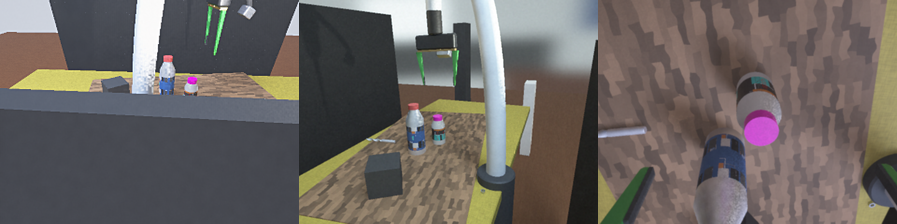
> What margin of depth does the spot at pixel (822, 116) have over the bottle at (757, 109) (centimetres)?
approx. 9.7 cm
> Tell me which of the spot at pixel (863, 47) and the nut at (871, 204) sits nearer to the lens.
the spot at pixel (863, 47)
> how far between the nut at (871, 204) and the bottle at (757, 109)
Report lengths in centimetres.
approx. 30.9 cm
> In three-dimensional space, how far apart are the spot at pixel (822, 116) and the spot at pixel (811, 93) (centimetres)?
approx. 3.7 cm
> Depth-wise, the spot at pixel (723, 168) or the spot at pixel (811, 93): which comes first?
the spot at pixel (723, 168)
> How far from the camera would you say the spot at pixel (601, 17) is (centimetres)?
approx. 24.6 cm
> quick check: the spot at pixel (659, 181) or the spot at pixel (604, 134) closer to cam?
the spot at pixel (604, 134)
